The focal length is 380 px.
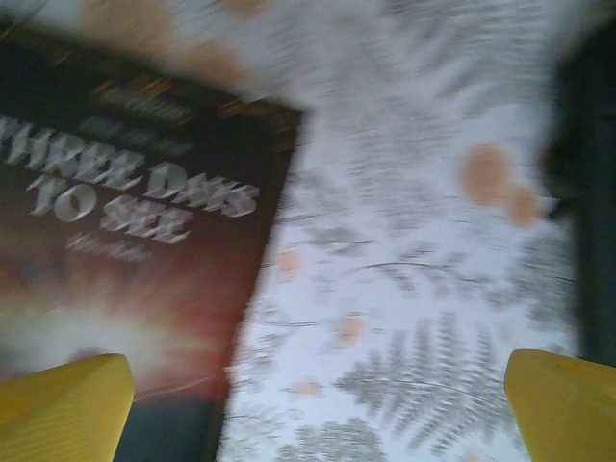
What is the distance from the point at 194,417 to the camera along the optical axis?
187 millimetres

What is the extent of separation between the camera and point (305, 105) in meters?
0.199

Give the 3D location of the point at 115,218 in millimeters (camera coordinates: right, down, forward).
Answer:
(-87, -6, 167)

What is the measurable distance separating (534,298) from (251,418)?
0.213m

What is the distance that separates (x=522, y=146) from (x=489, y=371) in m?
0.158

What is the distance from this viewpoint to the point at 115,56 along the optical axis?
0.541 ft

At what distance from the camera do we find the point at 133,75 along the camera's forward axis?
166 mm

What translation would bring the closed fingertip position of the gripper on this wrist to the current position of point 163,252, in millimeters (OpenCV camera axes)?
(-71, -25, 80)

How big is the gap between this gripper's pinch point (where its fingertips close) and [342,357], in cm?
14.1

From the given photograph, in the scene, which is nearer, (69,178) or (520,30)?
(69,178)

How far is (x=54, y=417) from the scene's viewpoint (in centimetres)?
6.8

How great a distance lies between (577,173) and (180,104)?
25.3cm

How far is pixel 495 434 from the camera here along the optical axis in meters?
0.278

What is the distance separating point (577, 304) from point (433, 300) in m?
0.124

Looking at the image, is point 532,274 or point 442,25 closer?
point 442,25

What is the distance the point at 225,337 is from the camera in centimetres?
18.6

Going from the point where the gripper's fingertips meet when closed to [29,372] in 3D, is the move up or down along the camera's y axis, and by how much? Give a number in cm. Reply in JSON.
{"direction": "down", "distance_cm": 2.8}

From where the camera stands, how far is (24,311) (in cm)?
16.2

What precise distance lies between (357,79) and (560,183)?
16.4 centimetres

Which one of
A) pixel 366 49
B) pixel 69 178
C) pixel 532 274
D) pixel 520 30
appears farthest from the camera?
pixel 532 274

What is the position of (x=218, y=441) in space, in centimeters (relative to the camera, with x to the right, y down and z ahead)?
(-5.0, 11.3, 20.1)

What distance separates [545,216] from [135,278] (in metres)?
0.265

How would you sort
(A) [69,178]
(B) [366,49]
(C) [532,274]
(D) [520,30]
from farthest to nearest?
(C) [532,274]
(D) [520,30]
(B) [366,49]
(A) [69,178]

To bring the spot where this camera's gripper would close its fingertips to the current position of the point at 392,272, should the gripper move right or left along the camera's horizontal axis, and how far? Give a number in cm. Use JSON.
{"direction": "right", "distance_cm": 4.8}

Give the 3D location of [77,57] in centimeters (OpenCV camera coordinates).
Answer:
(-10.0, -7.5, 15.9)

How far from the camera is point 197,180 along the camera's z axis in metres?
0.173
